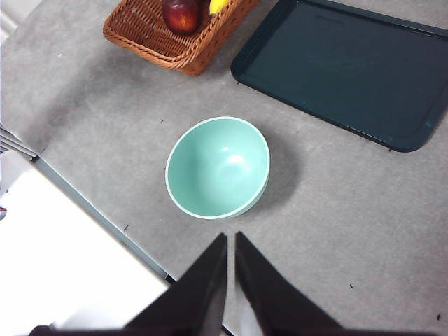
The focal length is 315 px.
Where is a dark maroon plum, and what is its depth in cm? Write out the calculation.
Location: (181, 15)
Endpoints: (163, 17), (200, 17)
Size in pixels = 200 - 163 = 37 px
Physical size ≈ 5.7 cm
Depth = focal length · physical size / size in pixels = 315 · 5.7 / 37 = 48.5 cm
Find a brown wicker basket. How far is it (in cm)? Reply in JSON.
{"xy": [151, 38], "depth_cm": 52.5}
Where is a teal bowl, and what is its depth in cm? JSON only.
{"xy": [218, 166], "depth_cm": 40.2}
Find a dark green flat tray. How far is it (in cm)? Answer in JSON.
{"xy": [343, 71], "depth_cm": 39.6}
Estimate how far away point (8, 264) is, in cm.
44.4
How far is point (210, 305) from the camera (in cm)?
8.0
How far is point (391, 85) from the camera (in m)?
0.369
